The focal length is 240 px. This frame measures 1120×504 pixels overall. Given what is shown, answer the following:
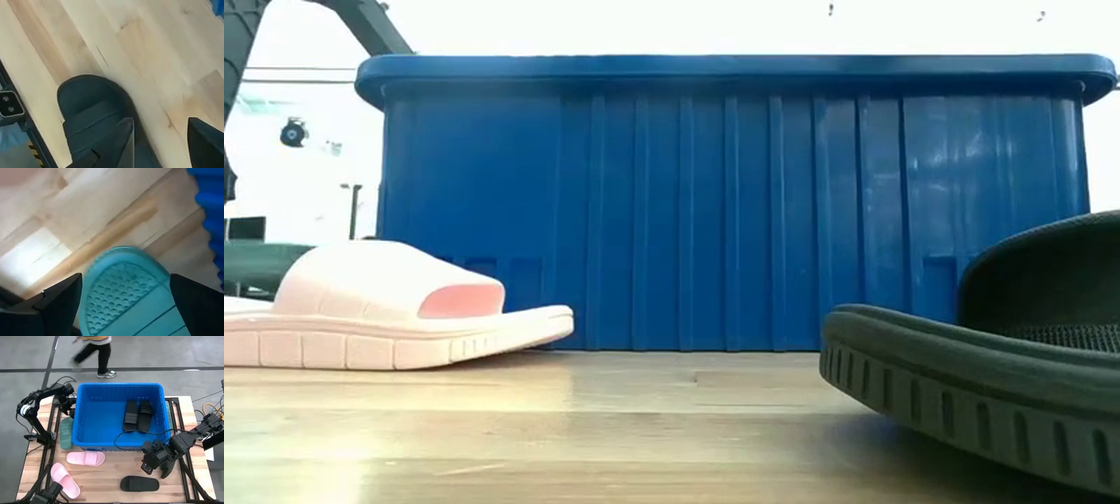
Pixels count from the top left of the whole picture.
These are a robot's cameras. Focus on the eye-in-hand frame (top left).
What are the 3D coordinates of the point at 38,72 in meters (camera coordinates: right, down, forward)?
(-0.115, -0.019, 0.398)

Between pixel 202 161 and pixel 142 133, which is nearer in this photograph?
pixel 202 161

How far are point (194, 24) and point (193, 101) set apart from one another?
0.10m

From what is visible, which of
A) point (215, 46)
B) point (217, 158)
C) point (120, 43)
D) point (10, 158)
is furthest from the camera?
point (10, 158)

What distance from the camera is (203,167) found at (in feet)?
0.28

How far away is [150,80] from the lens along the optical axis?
331mm

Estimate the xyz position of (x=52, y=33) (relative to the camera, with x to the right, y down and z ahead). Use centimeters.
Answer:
(-9.2, -7.9, 39.1)

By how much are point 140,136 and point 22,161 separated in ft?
4.12

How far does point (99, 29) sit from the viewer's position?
36.2 cm

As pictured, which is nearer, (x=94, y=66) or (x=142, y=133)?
(x=142, y=133)

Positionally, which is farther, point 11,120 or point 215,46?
point 11,120

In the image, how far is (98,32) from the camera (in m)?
0.36

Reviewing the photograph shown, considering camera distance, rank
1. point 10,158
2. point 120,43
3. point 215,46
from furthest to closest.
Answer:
point 10,158 > point 120,43 > point 215,46

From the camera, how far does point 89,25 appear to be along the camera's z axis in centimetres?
36.8

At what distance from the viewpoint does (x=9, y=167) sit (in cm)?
141.9

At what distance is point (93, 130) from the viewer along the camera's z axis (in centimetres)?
29.7

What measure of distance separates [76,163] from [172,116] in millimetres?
269

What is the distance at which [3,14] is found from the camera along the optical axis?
1.397 ft

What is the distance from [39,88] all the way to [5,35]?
0.360ft

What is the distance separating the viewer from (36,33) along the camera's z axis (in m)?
0.40

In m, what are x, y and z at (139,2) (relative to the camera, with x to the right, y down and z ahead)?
(0.040, -0.116, 0.341)

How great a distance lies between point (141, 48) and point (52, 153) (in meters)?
0.21

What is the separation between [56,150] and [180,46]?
24.1 cm
